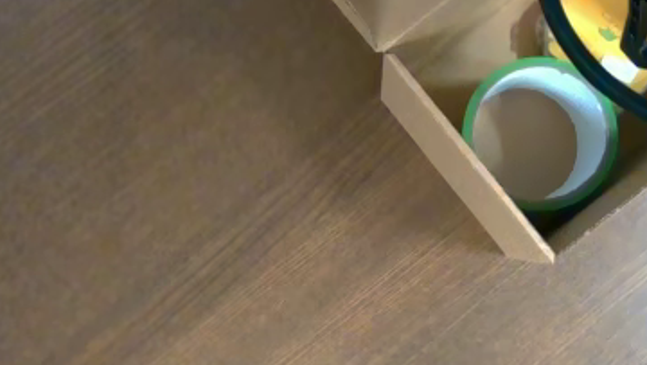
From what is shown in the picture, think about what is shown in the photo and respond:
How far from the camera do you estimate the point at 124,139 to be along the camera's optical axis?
0.407m

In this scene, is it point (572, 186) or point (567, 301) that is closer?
point (572, 186)

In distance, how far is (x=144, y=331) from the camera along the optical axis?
0.395 metres

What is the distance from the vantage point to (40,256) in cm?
40.6

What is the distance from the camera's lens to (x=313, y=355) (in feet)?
1.252

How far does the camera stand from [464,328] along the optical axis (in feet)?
1.222

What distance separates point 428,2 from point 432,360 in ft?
0.729

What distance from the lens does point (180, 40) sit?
40.9 cm

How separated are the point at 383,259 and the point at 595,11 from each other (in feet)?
0.683

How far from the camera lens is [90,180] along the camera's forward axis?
407 mm

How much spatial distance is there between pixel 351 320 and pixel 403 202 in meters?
0.085

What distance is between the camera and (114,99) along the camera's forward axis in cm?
41.0

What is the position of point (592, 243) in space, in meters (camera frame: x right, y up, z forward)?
(0.177, -0.040, 0.369)

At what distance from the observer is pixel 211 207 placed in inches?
15.63

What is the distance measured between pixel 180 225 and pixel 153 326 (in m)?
0.069

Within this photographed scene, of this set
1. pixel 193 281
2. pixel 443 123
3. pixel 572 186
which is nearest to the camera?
pixel 443 123

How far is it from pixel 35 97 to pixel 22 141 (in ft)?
0.100

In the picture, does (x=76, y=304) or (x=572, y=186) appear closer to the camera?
(x=572, y=186)

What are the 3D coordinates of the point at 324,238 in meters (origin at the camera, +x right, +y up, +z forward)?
(0.001, -0.037, 0.387)

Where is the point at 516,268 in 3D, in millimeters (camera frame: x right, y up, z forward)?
(127, -57, 372)

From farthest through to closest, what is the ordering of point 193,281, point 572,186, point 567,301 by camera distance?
1. point 193,281
2. point 567,301
3. point 572,186

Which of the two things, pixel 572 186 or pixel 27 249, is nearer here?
pixel 572 186

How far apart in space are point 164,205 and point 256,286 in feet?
0.269
